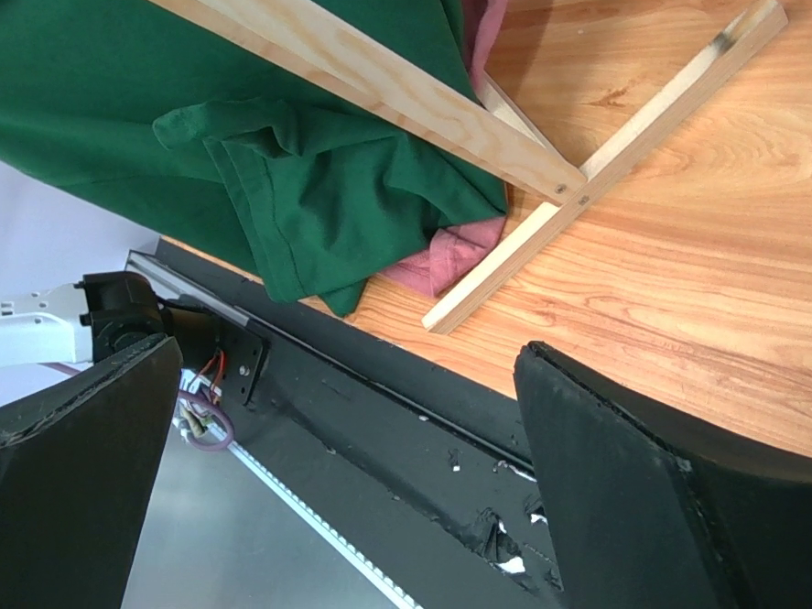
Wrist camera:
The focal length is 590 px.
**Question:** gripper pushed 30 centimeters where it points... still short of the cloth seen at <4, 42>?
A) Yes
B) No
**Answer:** B)

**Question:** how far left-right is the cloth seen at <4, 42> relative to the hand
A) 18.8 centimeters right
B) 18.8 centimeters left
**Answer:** B)

